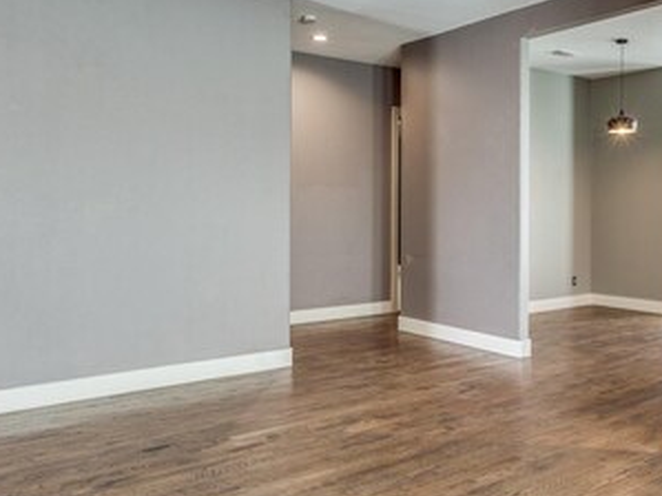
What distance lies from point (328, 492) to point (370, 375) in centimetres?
197

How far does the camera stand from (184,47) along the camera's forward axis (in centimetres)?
473

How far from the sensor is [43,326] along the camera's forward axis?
173 inches

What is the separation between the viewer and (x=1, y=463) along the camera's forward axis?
3487mm

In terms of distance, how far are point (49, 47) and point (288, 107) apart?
1592 millimetres

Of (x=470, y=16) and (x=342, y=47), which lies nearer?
(x=470, y=16)

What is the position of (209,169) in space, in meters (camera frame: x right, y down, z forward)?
(-0.82, -0.56, 4.86)

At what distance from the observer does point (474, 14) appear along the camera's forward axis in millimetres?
5349

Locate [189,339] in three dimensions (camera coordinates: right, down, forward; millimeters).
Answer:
(-932, 615, 4857)

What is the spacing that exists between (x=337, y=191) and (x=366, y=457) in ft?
14.2

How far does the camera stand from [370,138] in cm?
745

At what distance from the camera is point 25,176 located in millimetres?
4290

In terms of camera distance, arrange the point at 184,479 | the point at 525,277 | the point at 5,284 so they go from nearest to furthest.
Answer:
the point at 184,479 → the point at 5,284 → the point at 525,277

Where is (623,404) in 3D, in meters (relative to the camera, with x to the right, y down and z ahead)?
(1.77, 0.95, 3.94)

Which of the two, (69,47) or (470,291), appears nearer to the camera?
(69,47)

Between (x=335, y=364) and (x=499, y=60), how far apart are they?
2.76 metres

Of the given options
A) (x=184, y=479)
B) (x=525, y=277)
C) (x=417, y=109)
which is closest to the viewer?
(x=184, y=479)

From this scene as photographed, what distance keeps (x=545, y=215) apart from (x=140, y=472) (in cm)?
569

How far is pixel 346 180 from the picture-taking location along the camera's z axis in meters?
7.36

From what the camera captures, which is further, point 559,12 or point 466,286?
point 466,286

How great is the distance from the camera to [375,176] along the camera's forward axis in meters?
7.51

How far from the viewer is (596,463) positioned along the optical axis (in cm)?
306

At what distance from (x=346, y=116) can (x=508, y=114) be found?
238 cm
